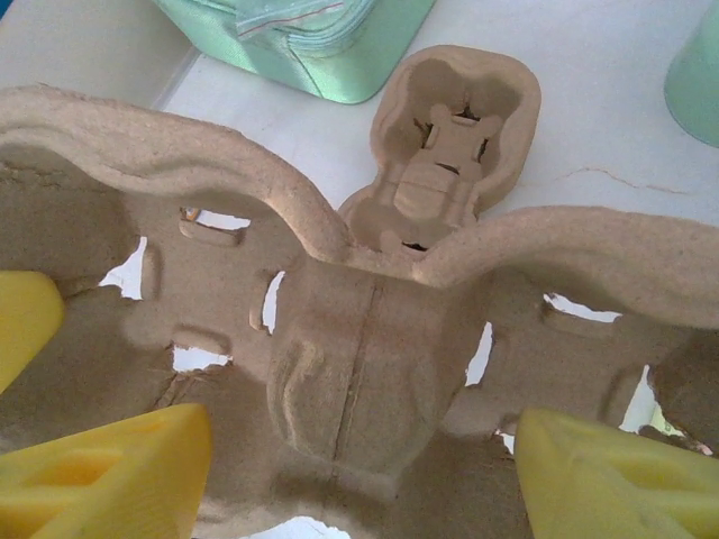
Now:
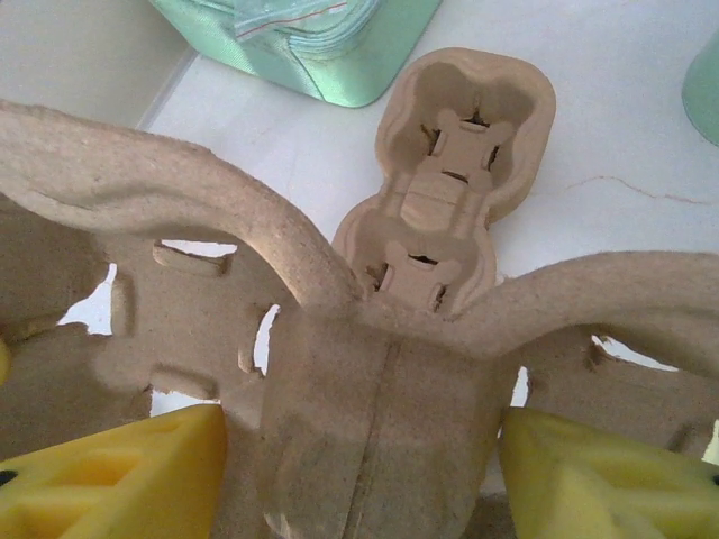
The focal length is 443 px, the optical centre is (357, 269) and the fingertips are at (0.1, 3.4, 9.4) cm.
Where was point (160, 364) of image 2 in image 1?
[181, 324]
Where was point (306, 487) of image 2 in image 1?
[308, 398]
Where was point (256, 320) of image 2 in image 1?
[265, 284]
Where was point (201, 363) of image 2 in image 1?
[217, 322]
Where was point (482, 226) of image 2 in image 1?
[471, 213]
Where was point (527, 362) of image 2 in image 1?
[491, 317]
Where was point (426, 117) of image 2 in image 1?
[419, 111]
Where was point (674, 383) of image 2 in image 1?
[609, 332]
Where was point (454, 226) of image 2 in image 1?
[445, 214]
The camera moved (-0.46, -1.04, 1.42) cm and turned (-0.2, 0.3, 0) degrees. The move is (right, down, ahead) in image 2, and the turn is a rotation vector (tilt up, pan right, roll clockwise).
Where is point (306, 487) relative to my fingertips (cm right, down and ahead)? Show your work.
Same point in image 1: (308, 398)
Lens distortion: small
With the camera's turn undone = (308, 398) rotated by (0.2, -0.3, 0) degrees = (306, 396)
Shift in y = 396 - 487 = -91 px
Pixels from centre = 396 - 269 = 127 px
Depth = (focal length × move down - pixels from centre × move ahead) / shift = (443 × (-1.04) - 127 × 1.42) / (-91) = (-460.72 - 180.34) / (-91) = -641.06 / (-91) = 7.0 cm
Right of the camera = (x - centre x) × depth / focal length = (306 - 357) × 7.0 / 443 = -0.8 cm
Down from the camera = (y - centre y) × depth / focal length = (487 - 269) × 7.0 / 443 = 3.4 cm
Offset = (right, down, depth) - fingertips = (-0.8, 3.4, 7.0) - (0.1, 3.4, 9.4) = (-0.9, 0.0, -2.4) cm
Would the fingertips close on that exact spot? yes
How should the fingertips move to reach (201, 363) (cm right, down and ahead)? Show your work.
Same point in image 1: (217, 322)
Lens distortion: small
With the camera's turn undone = (217, 322) rotated by (0.2, -0.3, 0) degrees = (215, 321)
Shift in y = 321 - 363 = -42 px
Pixels from centre = 321 - 269 = 52 px
Depth = (focal length × move down - pixels from centre × move ahead) / shift = (443 × (-1.04) - 52 × 1.42) / (-42) = (-460.72 - 73.84) / (-42) = -534.56 / (-42) = 12.7 cm
Right of the camera = (x - centre x) × depth / focal length = (201 - 357) × 12.7 / 443 = -4.5 cm
Down from the camera = (y - centre y) × depth / focal length = (363 - 269) × 12.7 / 443 = 2.7 cm
Offset = (right, down, depth) - fingertips = (-4.5, 2.7, 12.7) - (0.1, 3.4, 9.4) = (-4.6, -0.7, 3.3) cm
Would the fingertips close on that exact spot? no
